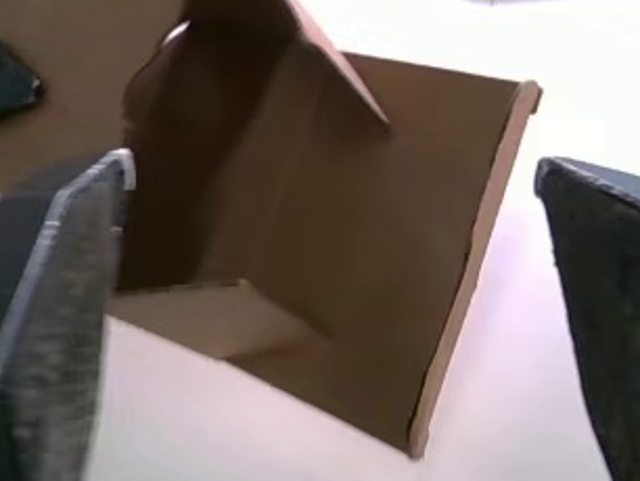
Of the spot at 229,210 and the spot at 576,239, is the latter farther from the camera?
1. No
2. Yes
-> 1
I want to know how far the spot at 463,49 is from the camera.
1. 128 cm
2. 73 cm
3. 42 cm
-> 3
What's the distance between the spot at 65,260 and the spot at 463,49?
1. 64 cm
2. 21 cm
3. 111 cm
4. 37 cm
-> 4
